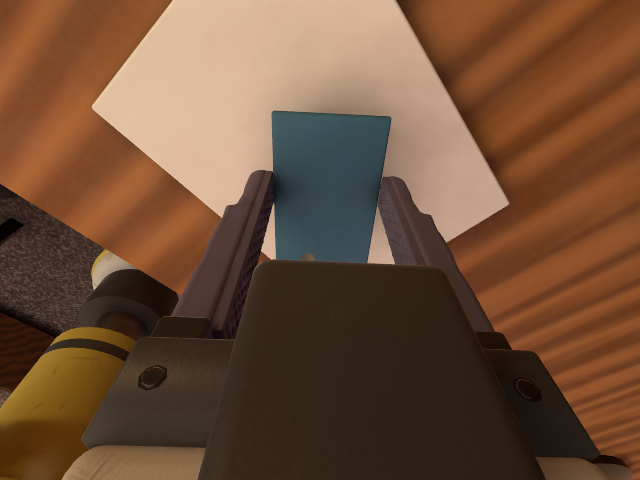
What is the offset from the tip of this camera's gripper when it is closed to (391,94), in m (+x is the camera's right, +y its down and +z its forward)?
(0.037, -0.056, 0.015)

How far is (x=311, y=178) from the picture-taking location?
0.529 ft

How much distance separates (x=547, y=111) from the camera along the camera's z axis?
205 millimetres

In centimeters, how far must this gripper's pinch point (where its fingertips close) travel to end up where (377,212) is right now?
6.9

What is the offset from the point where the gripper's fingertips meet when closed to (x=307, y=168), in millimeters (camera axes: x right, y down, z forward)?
(-10, -8, -8)

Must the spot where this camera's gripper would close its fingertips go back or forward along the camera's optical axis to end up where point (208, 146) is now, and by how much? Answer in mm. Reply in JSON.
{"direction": "forward", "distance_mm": 28}

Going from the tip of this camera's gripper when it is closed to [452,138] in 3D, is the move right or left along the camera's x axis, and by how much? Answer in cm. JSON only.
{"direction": "right", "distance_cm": 7.8}

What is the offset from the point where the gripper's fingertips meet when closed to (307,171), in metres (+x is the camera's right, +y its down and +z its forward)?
(-0.010, -0.007, -0.007)

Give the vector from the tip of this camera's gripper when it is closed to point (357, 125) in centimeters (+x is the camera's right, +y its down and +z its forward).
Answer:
(1.4, -2.6, -1.9)

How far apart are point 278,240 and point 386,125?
0.083 meters

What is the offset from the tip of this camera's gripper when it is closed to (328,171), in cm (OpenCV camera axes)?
(0.1, -0.7, -0.7)

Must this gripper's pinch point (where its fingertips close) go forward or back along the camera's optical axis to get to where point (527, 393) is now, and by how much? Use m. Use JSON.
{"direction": "back", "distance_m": 0.109}

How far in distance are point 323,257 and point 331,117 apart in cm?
7.9

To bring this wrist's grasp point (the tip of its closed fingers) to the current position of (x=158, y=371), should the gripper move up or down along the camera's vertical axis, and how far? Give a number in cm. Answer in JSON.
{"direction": "down", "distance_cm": 5.0}

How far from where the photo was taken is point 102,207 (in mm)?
231

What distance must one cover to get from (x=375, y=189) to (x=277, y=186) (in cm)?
5.0

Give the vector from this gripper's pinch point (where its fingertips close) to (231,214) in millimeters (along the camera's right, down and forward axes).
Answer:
(-38, 17, -43)

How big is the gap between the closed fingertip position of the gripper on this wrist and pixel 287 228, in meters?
0.032

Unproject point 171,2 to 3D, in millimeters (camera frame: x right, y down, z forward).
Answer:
(-72, -115, 156)

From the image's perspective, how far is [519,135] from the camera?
8.37 inches
